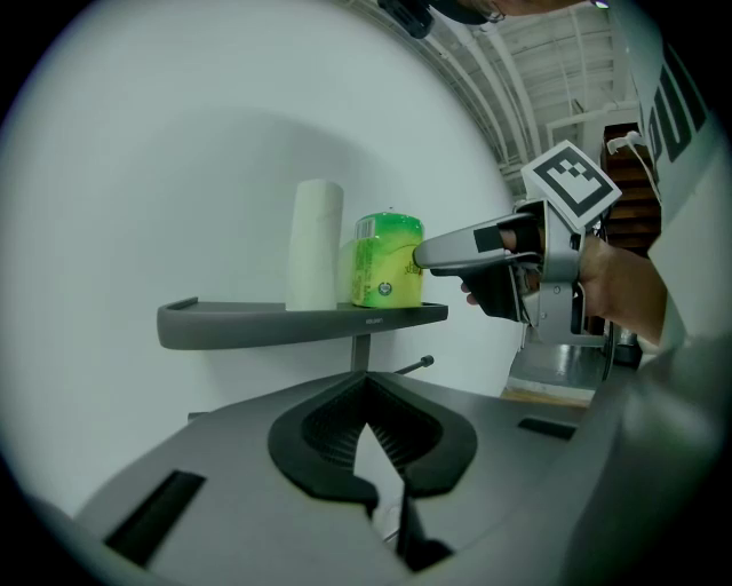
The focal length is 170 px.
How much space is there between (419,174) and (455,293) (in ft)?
0.990

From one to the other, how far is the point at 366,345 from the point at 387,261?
8.5 centimetres

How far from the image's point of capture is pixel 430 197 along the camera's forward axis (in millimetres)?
351

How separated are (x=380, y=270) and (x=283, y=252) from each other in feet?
0.361

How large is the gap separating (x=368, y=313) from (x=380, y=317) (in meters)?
0.013

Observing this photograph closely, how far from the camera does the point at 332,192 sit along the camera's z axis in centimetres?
11.9

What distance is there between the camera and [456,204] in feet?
1.407

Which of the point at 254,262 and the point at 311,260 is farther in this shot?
the point at 254,262

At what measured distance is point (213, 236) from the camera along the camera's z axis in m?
0.136

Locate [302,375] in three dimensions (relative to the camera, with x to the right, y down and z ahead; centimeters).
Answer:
(-7.8, 10.4, 19.5)

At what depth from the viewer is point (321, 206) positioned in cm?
11.6

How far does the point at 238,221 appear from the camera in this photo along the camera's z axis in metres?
0.150

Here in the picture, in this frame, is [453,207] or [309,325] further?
[453,207]

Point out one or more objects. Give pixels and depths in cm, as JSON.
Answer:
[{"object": "rod", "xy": [410, 366], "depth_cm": 22.2}]

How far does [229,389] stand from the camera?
144mm

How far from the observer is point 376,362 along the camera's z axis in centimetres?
27.0

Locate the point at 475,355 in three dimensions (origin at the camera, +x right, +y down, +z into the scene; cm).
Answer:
(39.8, 23.0, 54.4)

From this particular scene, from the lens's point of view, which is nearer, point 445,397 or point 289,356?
point 445,397
